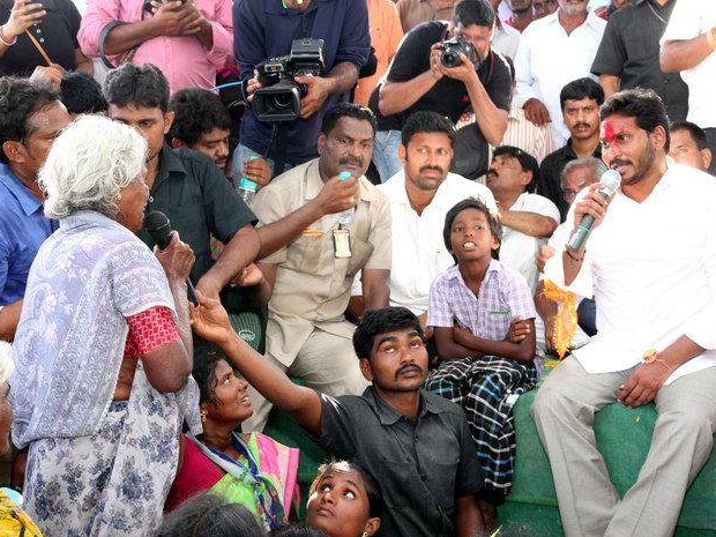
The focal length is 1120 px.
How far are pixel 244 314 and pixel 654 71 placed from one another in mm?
2984

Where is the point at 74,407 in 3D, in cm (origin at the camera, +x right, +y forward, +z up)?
(-79, 312, -39)

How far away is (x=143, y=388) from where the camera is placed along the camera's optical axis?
3.22 m

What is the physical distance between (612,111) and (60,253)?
8.04 ft

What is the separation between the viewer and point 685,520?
4.34 m

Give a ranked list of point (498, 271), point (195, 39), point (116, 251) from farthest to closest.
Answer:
1. point (195, 39)
2. point (498, 271)
3. point (116, 251)

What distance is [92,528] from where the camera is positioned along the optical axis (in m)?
3.17

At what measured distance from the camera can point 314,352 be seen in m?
4.98

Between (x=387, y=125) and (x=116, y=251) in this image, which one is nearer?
(x=116, y=251)

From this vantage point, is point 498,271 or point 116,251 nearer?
point 116,251

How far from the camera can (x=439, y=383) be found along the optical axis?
462 centimetres

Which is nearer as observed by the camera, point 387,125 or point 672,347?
point 672,347

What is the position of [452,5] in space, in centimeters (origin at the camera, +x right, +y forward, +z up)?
(57, 687, 161)

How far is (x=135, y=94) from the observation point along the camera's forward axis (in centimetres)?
454

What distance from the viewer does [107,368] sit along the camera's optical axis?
10.3ft

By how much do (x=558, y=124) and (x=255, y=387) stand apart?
11.5 ft

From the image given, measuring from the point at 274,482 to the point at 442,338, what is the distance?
118 centimetres

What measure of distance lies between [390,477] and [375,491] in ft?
0.62

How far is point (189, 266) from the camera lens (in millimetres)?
3449

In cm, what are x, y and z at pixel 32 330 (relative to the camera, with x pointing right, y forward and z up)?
(-92, 316, -18)

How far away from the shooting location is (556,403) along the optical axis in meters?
4.34

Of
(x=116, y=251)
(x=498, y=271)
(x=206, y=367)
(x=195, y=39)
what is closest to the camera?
(x=116, y=251)

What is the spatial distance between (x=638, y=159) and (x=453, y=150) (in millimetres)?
1729
